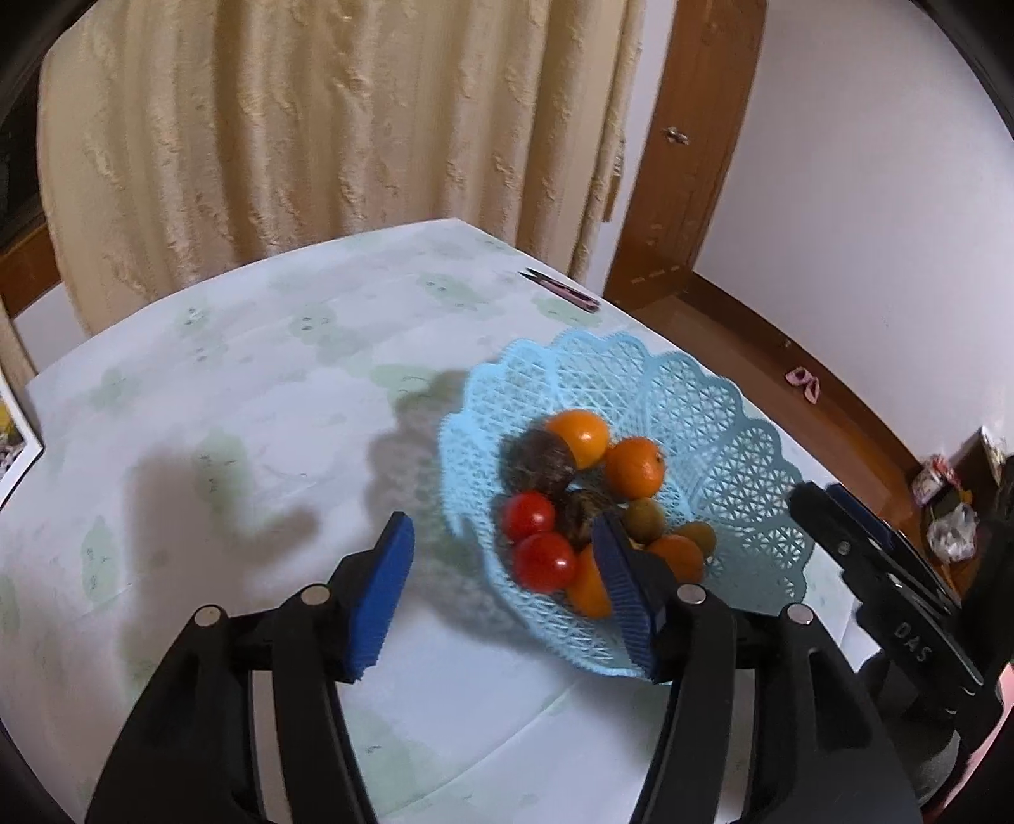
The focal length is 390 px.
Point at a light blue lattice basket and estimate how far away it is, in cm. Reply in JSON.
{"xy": [729, 406], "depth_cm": 23.7}
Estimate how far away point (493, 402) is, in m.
0.221
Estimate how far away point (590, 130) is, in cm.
71.0
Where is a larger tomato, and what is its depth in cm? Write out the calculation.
Pixel: (545, 561)
Endpoints: (512, 560), (576, 565)
Span in pixels = sqrt((576 - 512)**2 + (565 - 560)**2) = 64 px
Physical span ~ 2.8 cm
Depth = focal length * physical span / span in pixels = 390 * 2.8 / 64 = 17.1 cm
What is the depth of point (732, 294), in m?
2.011
